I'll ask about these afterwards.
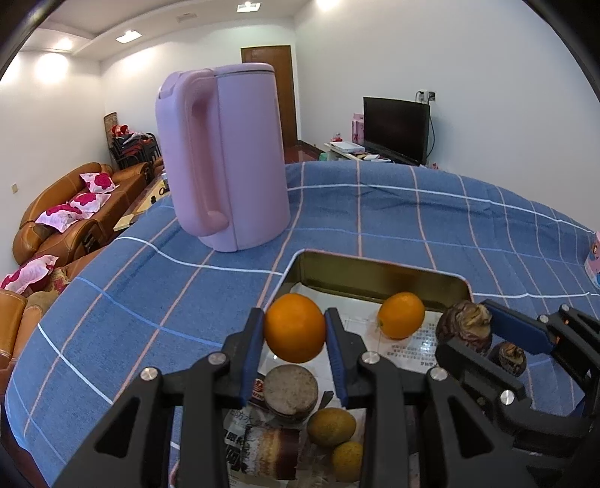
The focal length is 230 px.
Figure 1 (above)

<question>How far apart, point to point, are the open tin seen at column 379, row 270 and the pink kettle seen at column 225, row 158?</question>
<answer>They're about 0.176 metres apart.</answer>
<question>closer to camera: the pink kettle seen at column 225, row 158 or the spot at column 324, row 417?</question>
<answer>The spot at column 324, row 417 is nearer the lens.</answer>
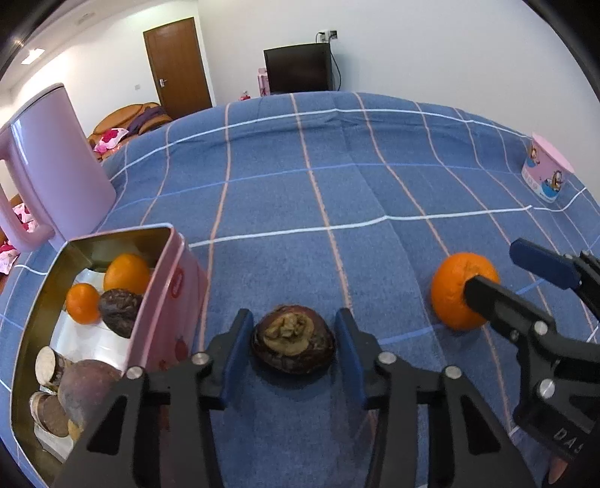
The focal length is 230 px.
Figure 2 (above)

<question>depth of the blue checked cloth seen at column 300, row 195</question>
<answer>About 0.198 metres.</answer>
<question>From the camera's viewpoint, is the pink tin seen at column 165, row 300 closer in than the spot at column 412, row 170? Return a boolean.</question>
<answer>true</answer>
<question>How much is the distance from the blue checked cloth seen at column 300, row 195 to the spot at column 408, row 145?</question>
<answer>Close to 0.171 metres.</answer>
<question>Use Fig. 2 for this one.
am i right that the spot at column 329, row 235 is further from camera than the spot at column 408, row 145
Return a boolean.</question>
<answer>false</answer>
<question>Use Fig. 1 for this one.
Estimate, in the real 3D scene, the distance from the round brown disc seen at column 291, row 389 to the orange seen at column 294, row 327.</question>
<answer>~0.042 metres</answer>
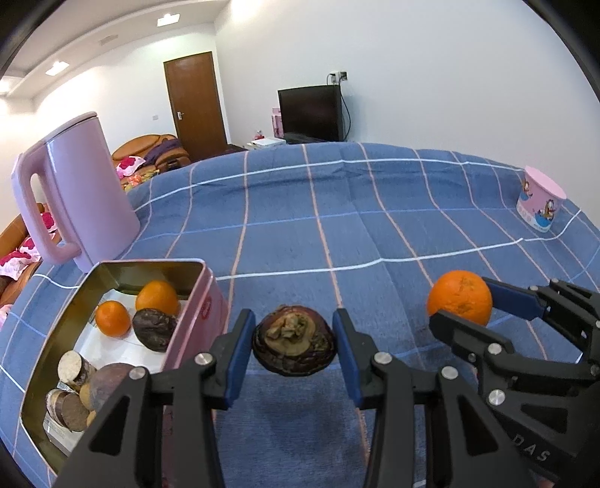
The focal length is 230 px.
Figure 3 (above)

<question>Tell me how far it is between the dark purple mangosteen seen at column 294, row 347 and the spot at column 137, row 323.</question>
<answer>Best guess: 0.117 metres.</answer>
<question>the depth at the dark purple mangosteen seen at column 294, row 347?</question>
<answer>0.098 metres or so.</answer>
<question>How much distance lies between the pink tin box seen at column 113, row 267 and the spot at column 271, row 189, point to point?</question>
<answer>0.219 metres</answer>
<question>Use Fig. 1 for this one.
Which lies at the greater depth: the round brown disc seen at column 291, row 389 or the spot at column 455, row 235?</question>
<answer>It would be the spot at column 455, row 235.</answer>
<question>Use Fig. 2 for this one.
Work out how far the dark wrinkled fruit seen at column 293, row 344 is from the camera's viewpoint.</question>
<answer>Around 0.098 metres.</answer>
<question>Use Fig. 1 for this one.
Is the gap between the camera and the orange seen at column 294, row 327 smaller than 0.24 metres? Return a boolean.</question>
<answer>true</answer>
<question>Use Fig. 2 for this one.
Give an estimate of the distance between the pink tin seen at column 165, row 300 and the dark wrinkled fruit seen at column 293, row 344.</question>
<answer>It's about 0.066 metres.</answer>
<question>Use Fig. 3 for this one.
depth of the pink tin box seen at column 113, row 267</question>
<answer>0.177 metres or so.</answer>
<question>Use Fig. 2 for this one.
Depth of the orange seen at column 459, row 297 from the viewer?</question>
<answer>Estimated at 0.097 metres.</answer>
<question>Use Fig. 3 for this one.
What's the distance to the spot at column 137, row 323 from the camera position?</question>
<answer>Its depth is about 0.130 metres.</answer>
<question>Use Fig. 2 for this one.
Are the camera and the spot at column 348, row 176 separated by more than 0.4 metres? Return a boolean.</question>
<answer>false</answer>
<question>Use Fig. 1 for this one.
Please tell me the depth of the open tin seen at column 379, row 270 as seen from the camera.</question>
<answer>Close to 0.176 metres.</answer>
